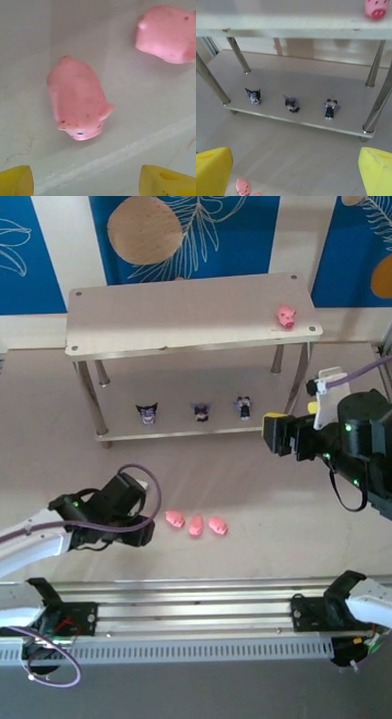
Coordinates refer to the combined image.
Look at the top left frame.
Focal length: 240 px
Question: Could you tell me the width of the plastic toys at (77, 96) in mm?
Answer: 30 mm

Question: What would a ruler say the plastic toys at (77, 96) is, lengthwise?
A. 46 mm B. 85 mm C. 157 mm
Answer: A.

Question: Find the depth of the plastic toys at (77, 96).
A. 124 mm B. 478 mm C. 243 mm
Answer: A.

